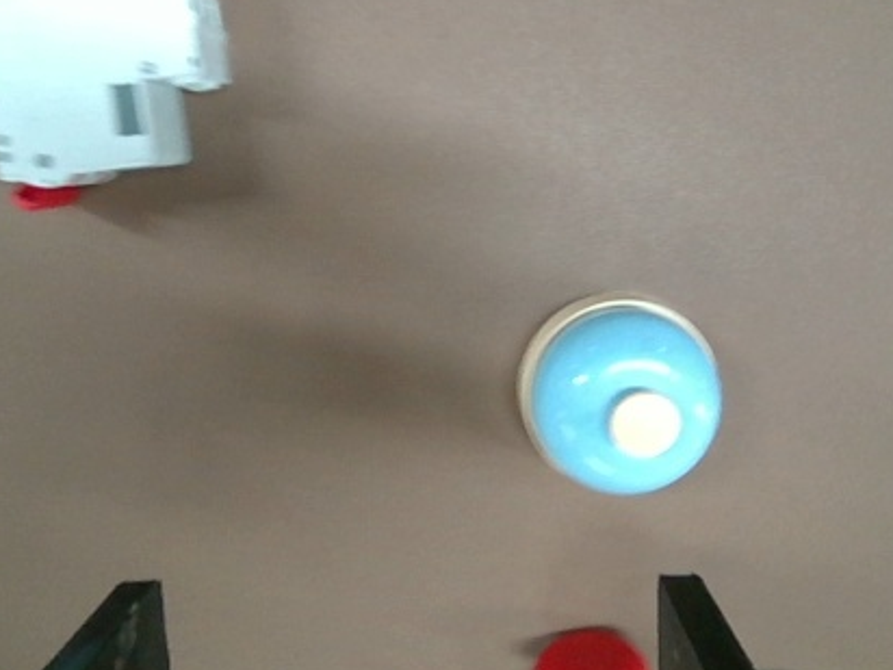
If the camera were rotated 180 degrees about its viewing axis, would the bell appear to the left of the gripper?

yes

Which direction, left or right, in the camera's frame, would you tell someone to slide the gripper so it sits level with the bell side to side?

right

